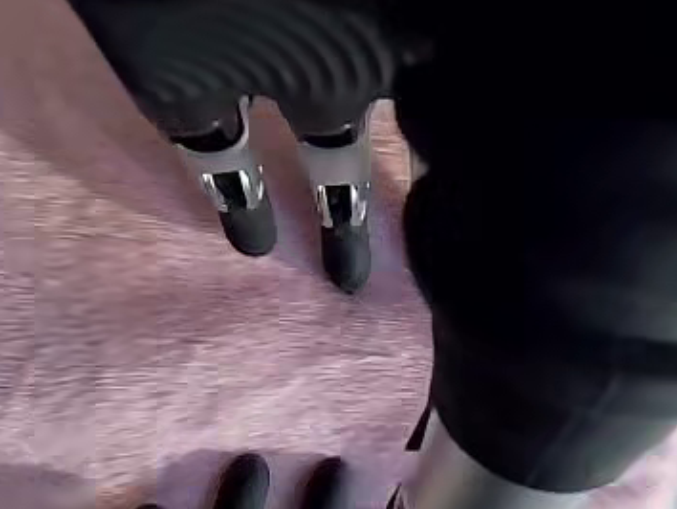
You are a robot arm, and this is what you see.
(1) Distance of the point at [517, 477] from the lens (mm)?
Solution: approx. 90 mm
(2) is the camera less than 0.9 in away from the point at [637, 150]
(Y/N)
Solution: N
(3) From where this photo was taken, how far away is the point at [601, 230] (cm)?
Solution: approx. 5.9 cm
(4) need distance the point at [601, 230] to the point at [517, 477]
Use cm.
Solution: approx. 5.1 cm
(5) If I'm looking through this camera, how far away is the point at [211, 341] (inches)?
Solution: approx. 7.3 in
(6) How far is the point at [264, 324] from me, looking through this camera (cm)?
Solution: approx. 18.7 cm
